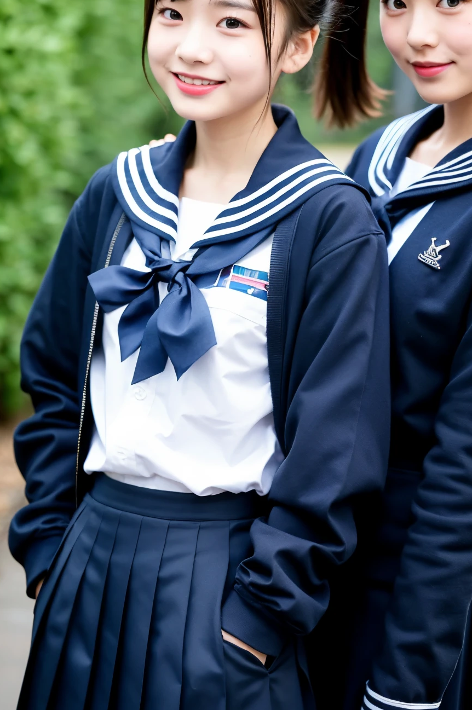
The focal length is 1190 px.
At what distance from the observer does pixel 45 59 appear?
4702mm

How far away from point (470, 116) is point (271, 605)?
85 cm

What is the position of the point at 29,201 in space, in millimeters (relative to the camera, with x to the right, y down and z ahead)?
(-831, -619, 4836)

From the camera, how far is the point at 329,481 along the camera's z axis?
163cm

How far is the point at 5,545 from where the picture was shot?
431 centimetres

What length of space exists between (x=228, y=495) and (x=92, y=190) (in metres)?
0.56

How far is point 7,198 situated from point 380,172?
112 inches

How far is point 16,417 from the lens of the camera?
5.34 metres

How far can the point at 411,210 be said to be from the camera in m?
1.88

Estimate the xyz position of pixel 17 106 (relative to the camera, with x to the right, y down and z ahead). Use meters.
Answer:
(-0.80, -0.92, 4.42)

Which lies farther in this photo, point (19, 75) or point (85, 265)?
point (19, 75)

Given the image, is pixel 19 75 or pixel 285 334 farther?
pixel 19 75

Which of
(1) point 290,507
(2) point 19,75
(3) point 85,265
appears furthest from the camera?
(2) point 19,75

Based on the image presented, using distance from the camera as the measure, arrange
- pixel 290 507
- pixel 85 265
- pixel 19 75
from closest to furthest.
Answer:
pixel 290 507, pixel 85 265, pixel 19 75

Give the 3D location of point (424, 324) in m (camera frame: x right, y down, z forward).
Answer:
(0.28, -0.04, 1.76)

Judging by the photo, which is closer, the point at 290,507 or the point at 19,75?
the point at 290,507

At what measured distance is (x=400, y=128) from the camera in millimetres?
2108

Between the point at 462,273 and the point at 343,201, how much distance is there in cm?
20

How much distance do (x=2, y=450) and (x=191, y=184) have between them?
10.9ft

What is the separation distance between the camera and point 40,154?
4.88 metres

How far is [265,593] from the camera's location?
162cm

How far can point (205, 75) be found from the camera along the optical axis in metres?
1.70

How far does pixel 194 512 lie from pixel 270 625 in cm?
20
